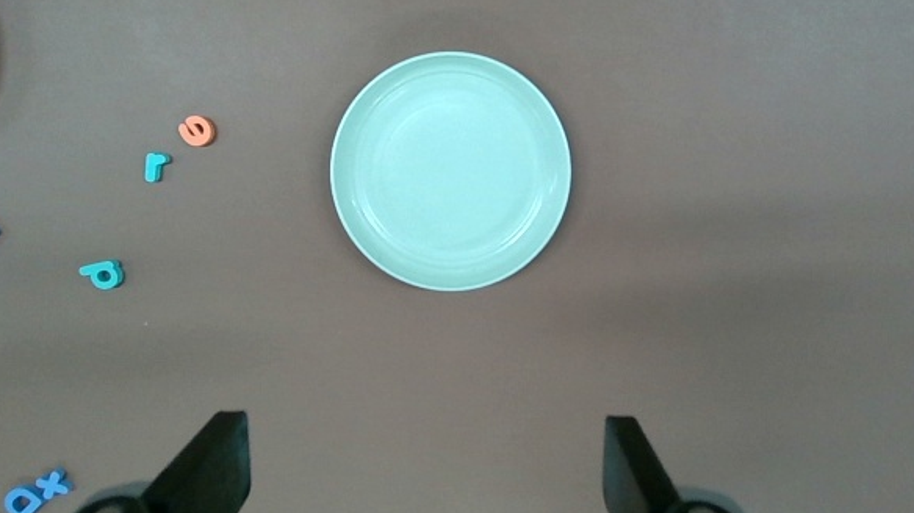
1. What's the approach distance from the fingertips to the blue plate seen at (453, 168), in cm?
~36.6 centimetres
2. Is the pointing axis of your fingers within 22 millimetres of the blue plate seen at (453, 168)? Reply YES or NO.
NO
